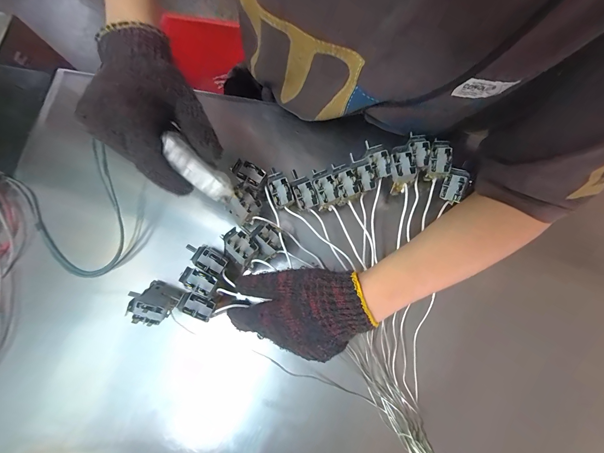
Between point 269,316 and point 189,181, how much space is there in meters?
0.151

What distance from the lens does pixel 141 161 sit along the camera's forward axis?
23.7 centimetres

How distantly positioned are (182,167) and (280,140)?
8.67 inches

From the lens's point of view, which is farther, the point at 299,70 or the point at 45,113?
the point at 45,113

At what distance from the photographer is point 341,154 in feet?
1.348

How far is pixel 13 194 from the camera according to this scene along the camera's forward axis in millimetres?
415

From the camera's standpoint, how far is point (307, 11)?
0.228 metres

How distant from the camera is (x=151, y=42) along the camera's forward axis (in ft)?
0.878

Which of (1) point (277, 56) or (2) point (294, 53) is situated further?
(1) point (277, 56)

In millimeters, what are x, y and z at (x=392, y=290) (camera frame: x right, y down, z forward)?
(91, 64, 276)

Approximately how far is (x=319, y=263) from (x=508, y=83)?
25.2 cm

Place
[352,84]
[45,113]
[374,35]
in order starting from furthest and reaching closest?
1. [45,113]
2. [352,84]
3. [374,35]

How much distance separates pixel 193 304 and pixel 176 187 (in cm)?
13.0

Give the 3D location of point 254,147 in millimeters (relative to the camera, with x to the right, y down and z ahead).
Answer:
(-74, -124, 446)

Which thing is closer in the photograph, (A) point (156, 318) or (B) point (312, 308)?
(B) point (312, 308)

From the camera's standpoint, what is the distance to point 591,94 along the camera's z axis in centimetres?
22.3

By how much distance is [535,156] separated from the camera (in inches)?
10.33

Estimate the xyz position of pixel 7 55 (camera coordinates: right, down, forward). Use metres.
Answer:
(-0.615, -0.357, 0.614)

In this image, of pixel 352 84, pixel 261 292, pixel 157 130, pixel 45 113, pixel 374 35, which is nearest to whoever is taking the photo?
pixel 374 35

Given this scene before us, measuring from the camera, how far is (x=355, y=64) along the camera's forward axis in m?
0.252

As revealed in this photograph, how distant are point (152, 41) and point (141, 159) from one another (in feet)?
0.399

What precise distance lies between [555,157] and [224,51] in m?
0.991

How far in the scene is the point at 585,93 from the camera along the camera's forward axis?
0.226 meters
